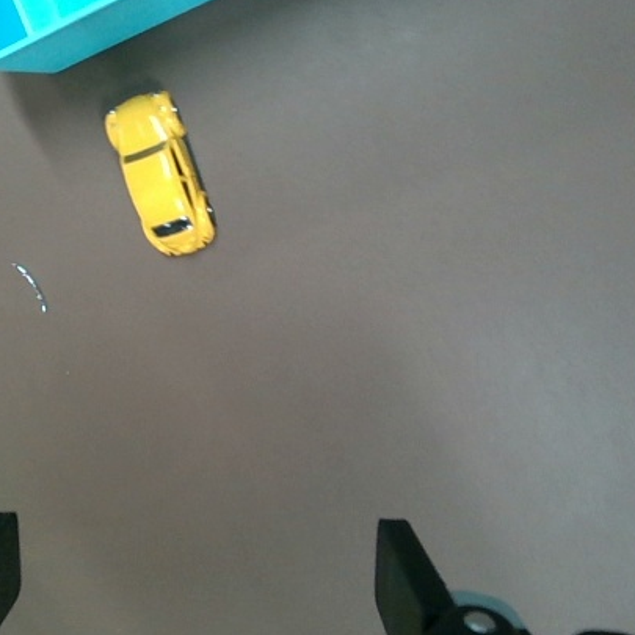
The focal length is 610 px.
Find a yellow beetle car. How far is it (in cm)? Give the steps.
Pixel: (146, 130)
Endpoints: (133, 97), (191, 251)
Size in the image = sqrt((191 - 133)^2 + (251 - 97)^2) = 165 px
Physical size ≈ 10.5 cm
Distance from the camera = focal length * physical size / size in the image = 610 * 10.5 / 165 = 38.8 cm
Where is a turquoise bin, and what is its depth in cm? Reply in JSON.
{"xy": [14, 5], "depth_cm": 39.4}
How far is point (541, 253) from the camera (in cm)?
39.5
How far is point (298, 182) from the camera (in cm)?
40.6
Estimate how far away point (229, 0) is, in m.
0.381
